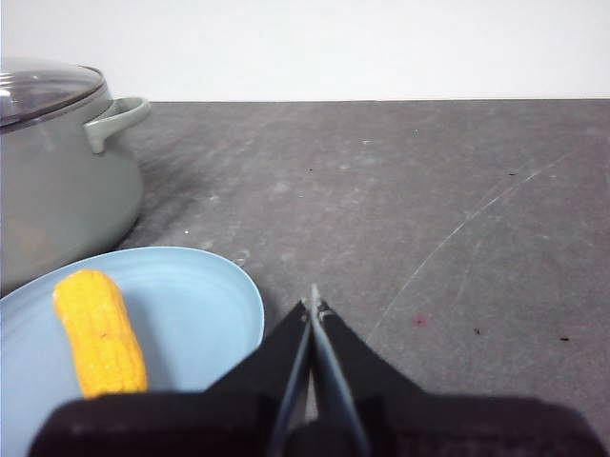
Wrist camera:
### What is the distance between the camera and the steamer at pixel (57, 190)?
Approximately 31.7 cm.

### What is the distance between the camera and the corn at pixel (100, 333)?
Approximately 25.3 cm.

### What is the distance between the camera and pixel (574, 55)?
Approximately 64.0 cm.

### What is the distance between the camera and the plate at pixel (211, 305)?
Approximately 31.6 cm.

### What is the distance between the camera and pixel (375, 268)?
Approximately 35.1 cm.

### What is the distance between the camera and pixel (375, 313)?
Approximately 30.6 cm.

